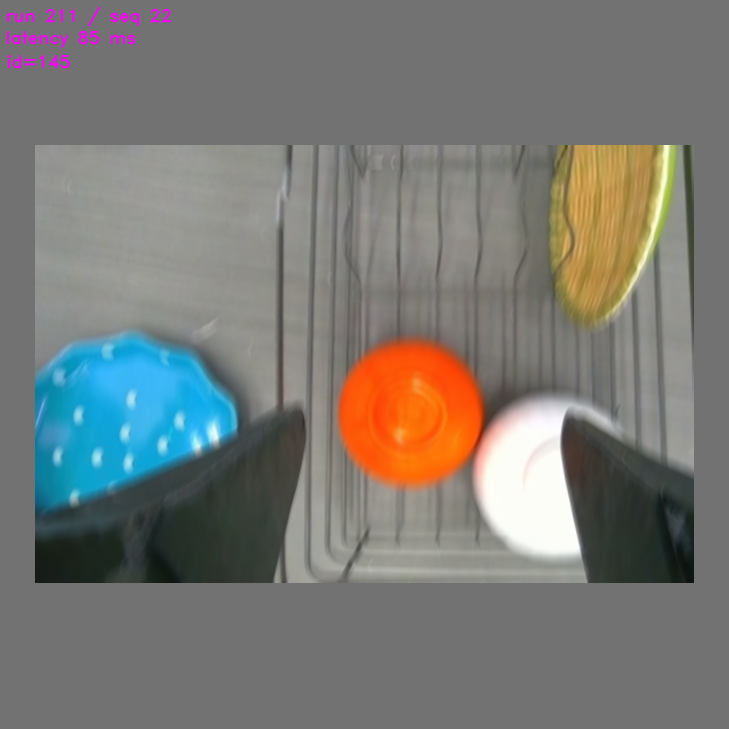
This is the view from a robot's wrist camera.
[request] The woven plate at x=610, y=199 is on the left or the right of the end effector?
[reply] Right.
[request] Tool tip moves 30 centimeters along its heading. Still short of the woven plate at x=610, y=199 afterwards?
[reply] Nope.
